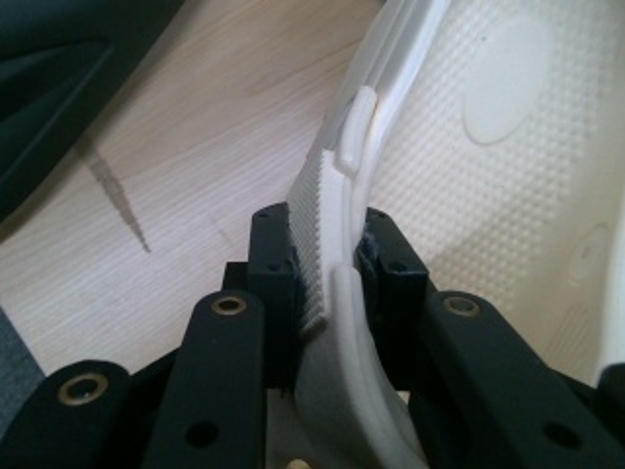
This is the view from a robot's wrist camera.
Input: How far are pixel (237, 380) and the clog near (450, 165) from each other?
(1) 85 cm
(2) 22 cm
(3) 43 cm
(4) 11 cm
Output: (4) 11 cm
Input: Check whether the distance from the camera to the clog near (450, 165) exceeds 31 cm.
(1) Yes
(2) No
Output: (2) No
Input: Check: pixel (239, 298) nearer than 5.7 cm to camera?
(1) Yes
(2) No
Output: (2) No
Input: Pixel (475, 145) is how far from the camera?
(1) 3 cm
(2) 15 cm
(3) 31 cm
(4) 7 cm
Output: (2) 15 cm
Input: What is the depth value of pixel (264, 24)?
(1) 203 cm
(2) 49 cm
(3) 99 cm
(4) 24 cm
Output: (4) 24 cm
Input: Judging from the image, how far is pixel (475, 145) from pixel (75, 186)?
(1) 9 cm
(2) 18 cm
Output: (2) 18 cm
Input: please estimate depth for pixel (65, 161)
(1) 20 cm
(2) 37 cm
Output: (1) 20 cm
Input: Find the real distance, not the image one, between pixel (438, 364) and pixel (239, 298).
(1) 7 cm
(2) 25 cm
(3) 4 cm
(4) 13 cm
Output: (3) 4 cm
